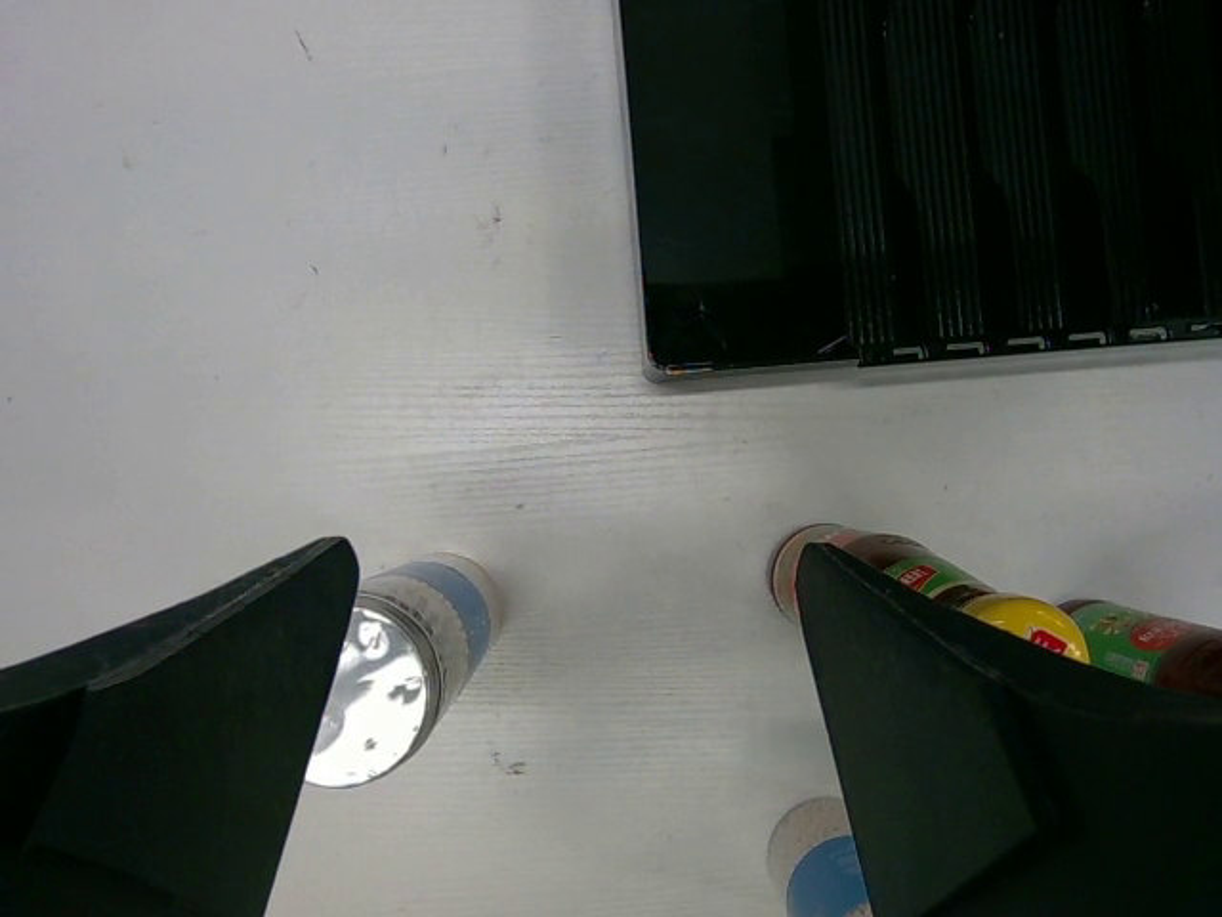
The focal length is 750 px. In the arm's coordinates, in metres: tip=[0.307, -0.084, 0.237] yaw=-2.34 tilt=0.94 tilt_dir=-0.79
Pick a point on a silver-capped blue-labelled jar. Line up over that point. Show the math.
Silver-capped blue-labelled jar: at (426, 616)
Where the gripper would land: (584, 531)
Gap right in the image ≈ -0.051 m
Gap up in the image ≈ -0.026 m
Image right, in the arm's axes = (cos(yaw), sin(yaw)) = (cos(-2.34), sin(-2.34)) = (-0.696, -0.718)
Image up, in the arm's axes = (-sin(yaw), cos(yaw)) = (0.718, -0.696)
Move = gap right · image right + gap up · image up = -0.051 · (-0.696, -0.718) + (-0.026) · (0.718, -0.696) = (0.017, 0.055) m
New position = tip + move = (0.307, -0.084) + (0.017, 0.055) = (0.324, -0.029) m
Length of the move = √(0.017² + 0.055²) = 0.058 m
Lined up before the move (within 0.02 m)? 0.058 ≥ 0.02, so no
